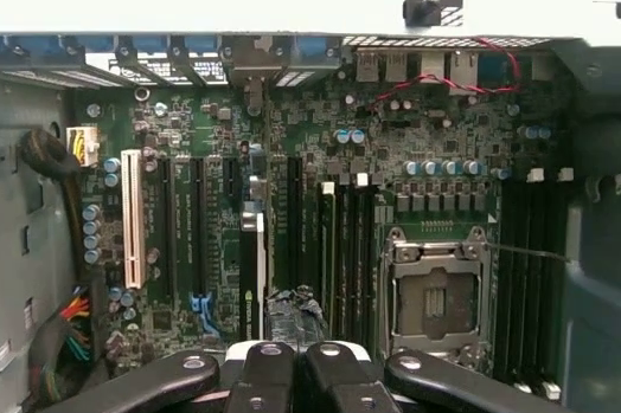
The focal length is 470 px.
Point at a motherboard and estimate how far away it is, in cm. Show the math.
Location: (345, 189)
Edges: (83, 212), (501, 210)
Span in pixels = √((501 − 83)² + (212 − 210)²) = 418 px
True span ≈ 27.2 cm
Depth = focal length × true span ÷ span in pixels = 470 × 27.2 ÷ 418 = 30.6 cm
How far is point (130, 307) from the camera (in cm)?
30.4
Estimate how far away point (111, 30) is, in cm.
14.4
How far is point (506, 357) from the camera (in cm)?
32.0
